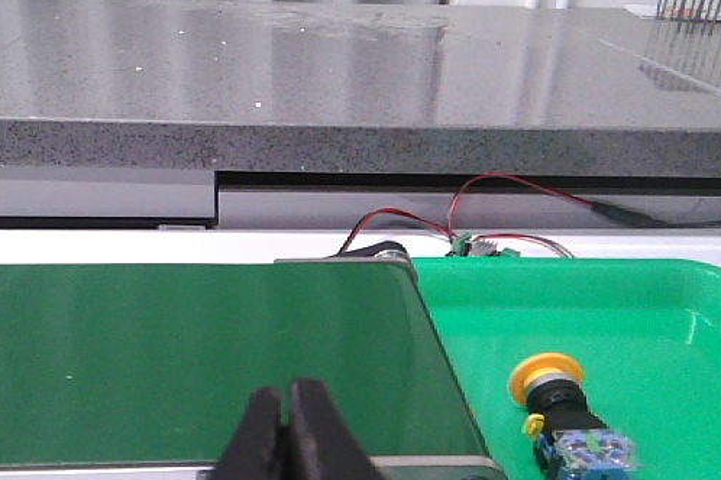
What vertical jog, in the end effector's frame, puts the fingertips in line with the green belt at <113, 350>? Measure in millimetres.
84 mm down

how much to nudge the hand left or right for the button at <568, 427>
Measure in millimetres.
130 mm to the right

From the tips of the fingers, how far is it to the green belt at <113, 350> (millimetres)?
215 mm

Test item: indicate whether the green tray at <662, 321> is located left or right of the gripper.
right

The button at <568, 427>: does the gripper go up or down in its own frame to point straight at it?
down

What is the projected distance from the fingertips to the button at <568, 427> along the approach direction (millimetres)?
188 mm

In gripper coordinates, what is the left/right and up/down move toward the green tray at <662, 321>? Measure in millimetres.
241 mm to the right, then 138 mm down

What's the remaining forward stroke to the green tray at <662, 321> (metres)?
0.321 m

